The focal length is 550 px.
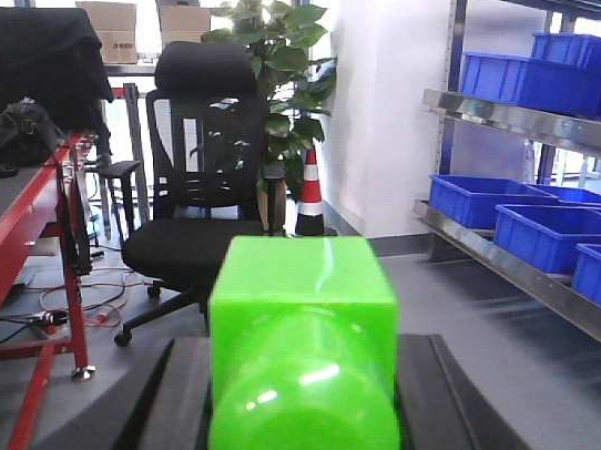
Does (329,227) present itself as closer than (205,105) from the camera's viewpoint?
No

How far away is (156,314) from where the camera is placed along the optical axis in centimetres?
205.4

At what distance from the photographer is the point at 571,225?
222.0cm

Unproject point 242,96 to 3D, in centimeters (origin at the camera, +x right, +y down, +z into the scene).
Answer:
(-23.5, -51.8, 217.6)

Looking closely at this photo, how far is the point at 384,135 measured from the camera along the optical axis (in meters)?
2.58

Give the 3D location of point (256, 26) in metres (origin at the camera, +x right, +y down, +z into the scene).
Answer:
(-0.226, -1.031, 2.790)

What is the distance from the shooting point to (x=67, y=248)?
1.66 meters

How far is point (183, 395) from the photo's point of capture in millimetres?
92

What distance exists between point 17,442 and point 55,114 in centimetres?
111.3

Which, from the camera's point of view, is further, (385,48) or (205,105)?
(385,48)

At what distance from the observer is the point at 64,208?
161.9 cm

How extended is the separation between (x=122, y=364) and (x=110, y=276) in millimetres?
738

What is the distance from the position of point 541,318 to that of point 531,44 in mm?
1283

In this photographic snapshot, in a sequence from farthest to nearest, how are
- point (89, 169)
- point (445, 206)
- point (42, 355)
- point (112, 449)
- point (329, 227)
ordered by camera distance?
point (329, 227), point (445, 206), point (89, 169), point (42, 355), point (112, 449)

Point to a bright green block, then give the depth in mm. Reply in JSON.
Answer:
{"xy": [304, 361], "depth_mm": 77}

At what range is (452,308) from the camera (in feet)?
7.68

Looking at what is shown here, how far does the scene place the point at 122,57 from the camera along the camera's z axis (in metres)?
2.69

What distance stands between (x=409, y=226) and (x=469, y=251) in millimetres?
565
